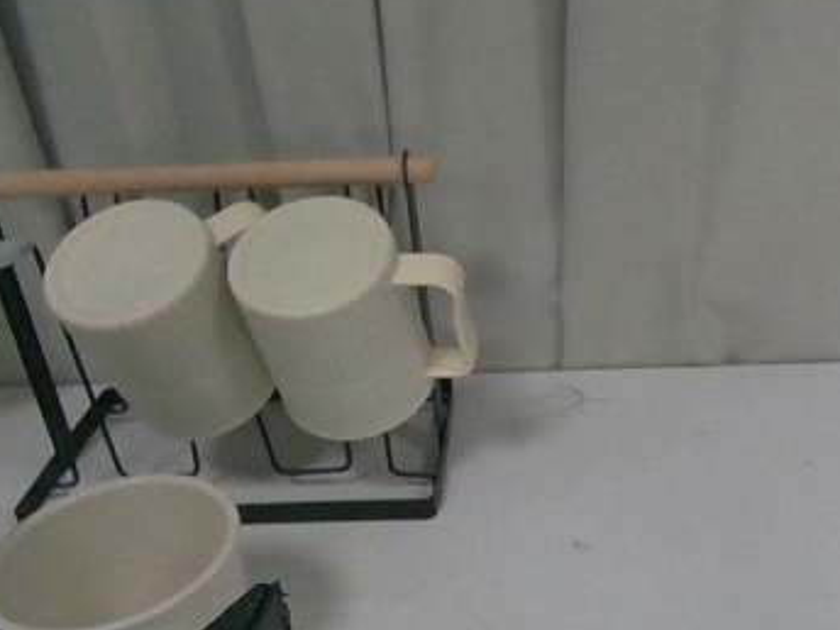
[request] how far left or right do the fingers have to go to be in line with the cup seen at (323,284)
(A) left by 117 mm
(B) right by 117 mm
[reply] (A) left by 117 mm
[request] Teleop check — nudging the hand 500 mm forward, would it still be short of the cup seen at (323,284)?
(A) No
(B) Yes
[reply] (A) No
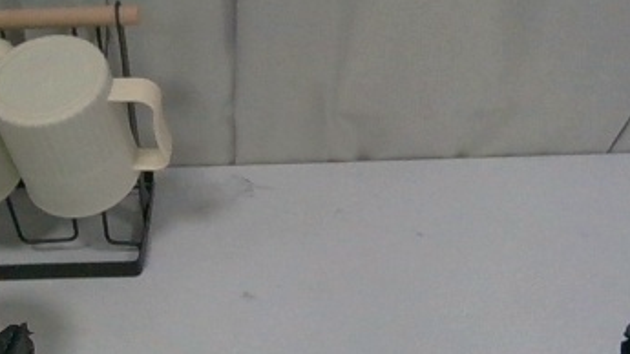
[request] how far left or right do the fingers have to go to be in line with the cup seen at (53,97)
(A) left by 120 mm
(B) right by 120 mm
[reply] (A) left by 120 mm
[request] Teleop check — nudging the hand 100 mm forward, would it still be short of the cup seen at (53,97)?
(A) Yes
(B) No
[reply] (A) Yes
